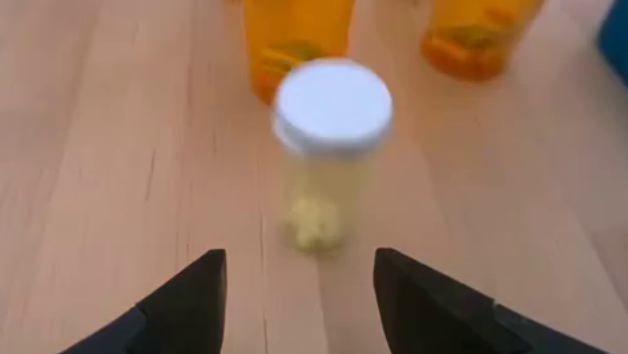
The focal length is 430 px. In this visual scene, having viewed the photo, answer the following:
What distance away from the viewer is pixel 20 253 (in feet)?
0.450

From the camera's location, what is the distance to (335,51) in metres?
0.168

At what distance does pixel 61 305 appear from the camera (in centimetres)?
12.9

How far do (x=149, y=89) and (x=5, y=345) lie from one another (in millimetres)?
113

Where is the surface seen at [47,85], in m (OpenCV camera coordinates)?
(-0.118, -0.041, 0.182)

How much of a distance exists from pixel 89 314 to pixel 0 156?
8.1cm

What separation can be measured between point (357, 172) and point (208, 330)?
0.053 m

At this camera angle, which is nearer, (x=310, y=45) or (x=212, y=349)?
(x=212, y=349)

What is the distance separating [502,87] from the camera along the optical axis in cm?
19.8

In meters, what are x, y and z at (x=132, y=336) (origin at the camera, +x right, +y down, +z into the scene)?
(-0.026, 0.023, 0.060)

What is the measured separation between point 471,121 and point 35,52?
19.9 centimetres

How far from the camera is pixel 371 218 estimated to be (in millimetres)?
155

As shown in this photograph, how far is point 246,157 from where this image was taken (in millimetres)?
167

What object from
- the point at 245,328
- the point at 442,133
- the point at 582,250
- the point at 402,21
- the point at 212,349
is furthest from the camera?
the point at 402,21

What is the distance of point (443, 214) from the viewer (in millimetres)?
158

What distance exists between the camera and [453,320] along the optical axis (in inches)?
2.90

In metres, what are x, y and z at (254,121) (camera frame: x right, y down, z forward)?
(-0.025, -0.023, 0.178)

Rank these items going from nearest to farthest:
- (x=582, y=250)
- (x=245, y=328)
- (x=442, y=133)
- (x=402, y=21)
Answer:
(x=245, y=328)
(x=582, y=250)
(x=442, y=133)
(x=402, y=21)

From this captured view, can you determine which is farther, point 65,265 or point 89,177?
point 89,177

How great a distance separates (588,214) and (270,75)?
4.93 inches

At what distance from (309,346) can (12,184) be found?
0.408 feet

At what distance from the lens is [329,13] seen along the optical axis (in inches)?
5.87

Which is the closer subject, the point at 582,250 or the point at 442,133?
the point at 582,250
